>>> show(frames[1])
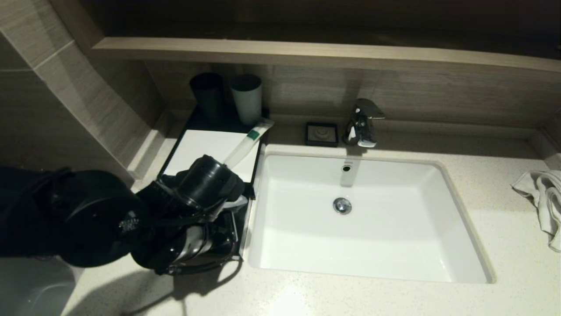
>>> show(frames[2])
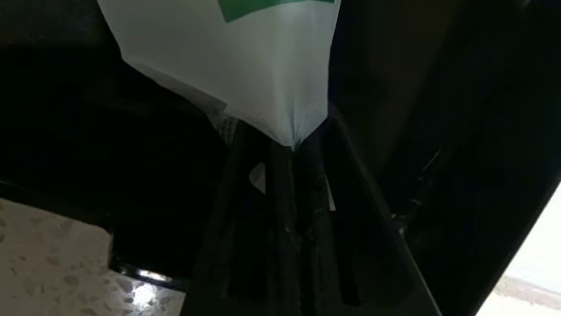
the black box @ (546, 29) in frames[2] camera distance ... 14.6 centimeters.
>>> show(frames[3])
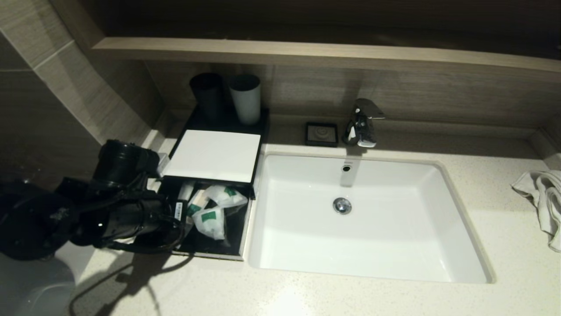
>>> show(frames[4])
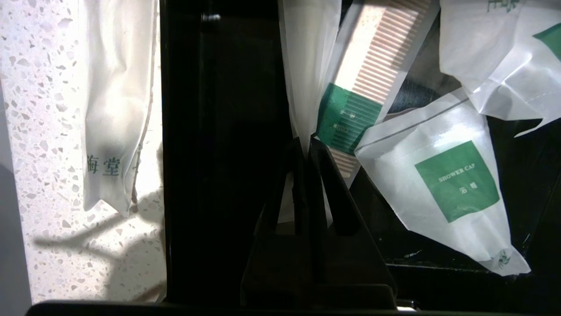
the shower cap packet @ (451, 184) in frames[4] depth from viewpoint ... 12.1 centimeters.
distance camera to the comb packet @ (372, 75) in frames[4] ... 13.5 centimeters.
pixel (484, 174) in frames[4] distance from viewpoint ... 12.3 centimeters.
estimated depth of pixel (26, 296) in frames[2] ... 18.1 centimeters.
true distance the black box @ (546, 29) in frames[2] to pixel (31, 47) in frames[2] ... 11.9 centimeters.
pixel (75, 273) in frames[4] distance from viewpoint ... 18.1 centimeters.
